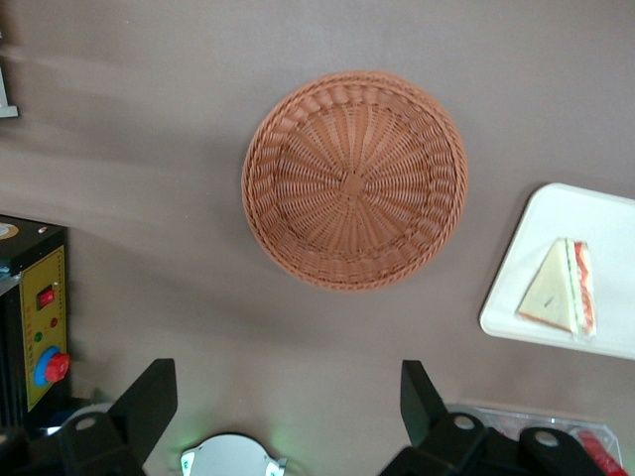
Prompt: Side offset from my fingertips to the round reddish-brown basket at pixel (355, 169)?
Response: Right 6.3 cm.

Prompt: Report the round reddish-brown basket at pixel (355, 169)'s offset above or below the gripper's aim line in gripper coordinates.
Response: Up 9.2 cm.

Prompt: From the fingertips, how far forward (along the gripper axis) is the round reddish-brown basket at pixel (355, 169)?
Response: Around 38.3 cm.

